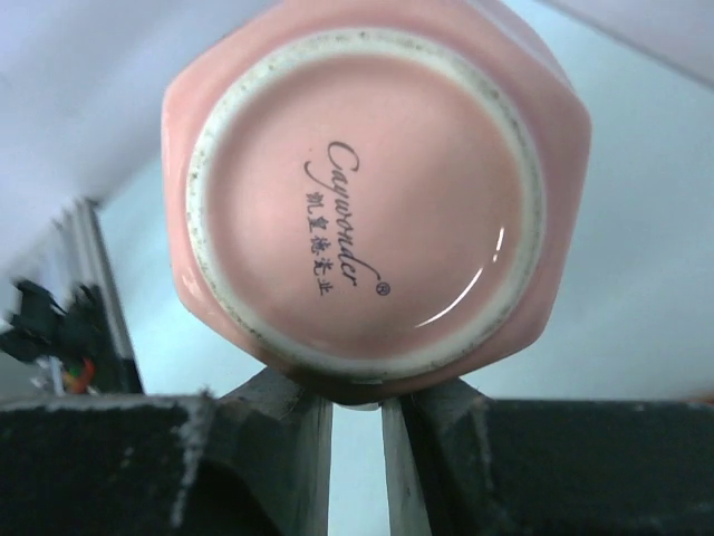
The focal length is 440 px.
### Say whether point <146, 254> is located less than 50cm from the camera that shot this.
No.

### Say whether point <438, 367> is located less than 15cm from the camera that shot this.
Yes.

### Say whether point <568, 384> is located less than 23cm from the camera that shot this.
No.

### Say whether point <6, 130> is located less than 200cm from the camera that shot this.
Yes.

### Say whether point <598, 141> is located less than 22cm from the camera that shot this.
No.

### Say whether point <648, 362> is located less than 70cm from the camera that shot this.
Yes.

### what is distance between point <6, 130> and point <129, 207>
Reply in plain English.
Around 20.4cm, point to point.

